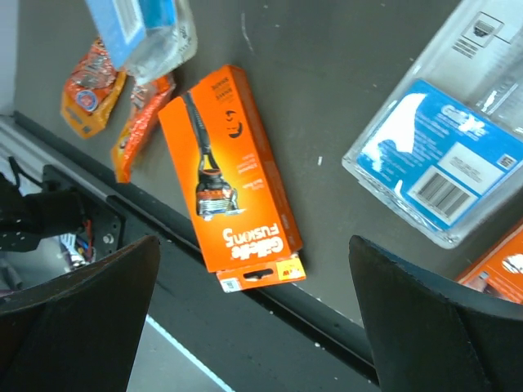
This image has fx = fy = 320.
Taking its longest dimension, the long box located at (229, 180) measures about 20.1 centimetres.
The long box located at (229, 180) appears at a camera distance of 29.7 centimetres.
